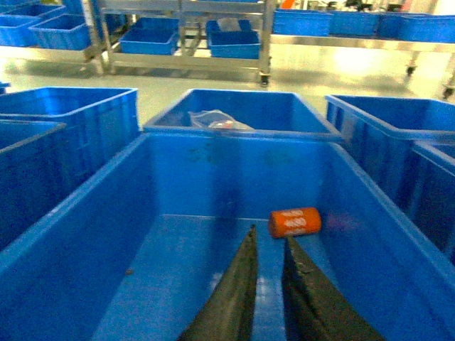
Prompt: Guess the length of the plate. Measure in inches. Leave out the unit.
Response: No plate in this image.

